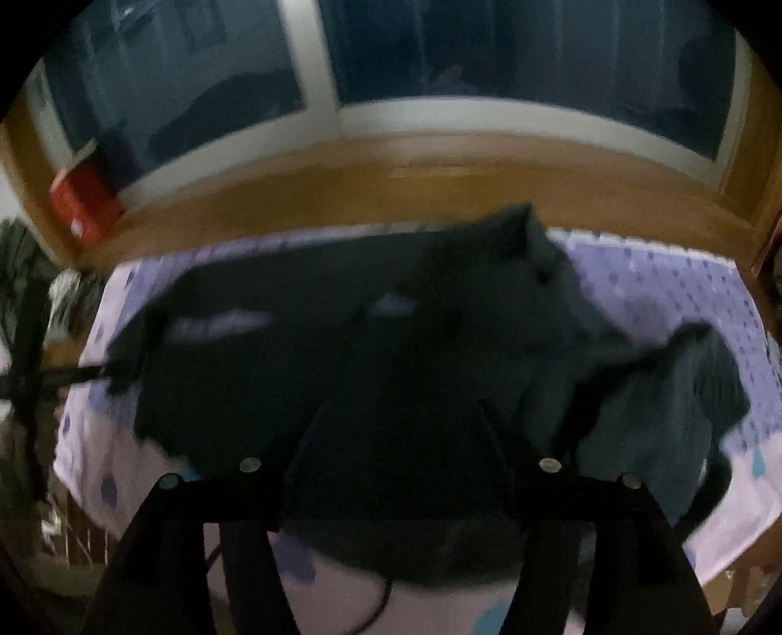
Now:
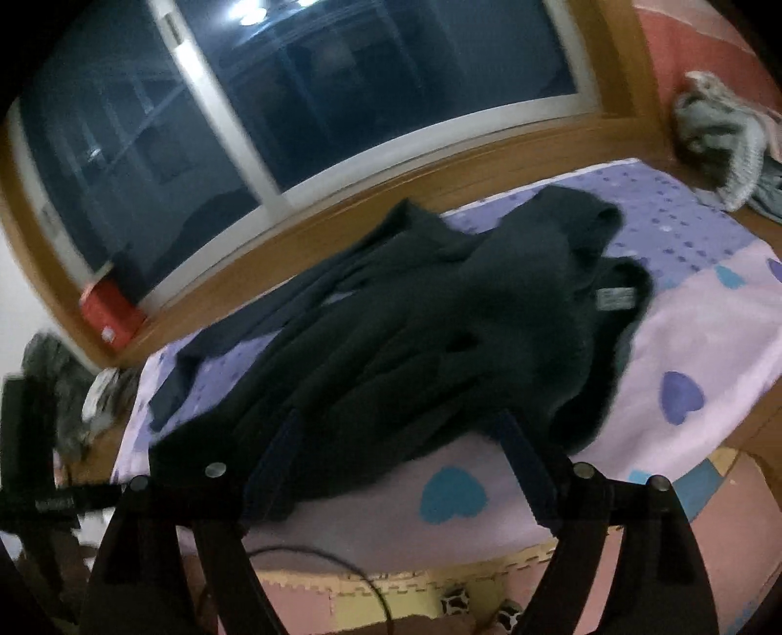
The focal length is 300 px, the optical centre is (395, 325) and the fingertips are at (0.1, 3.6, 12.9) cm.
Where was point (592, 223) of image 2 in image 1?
[727, 413]
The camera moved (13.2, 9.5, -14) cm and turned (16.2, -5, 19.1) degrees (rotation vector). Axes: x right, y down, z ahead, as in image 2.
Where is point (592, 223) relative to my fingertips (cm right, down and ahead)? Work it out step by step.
Match in image 1: (727, 413)
Lens distortion: too large to triangulate
Estimated depth ≈ 20.5 cm
Right of the camera ≈ 16.9 cm
Down from the camera ≈ -8.8 cm
Offset = (right, down, depth) - fingertips = (16.9, -8.8, 20.5) - (0.1, 3.6, 12.9) = (16.8, -12.4, 7.6) cm
Between the fingers? no
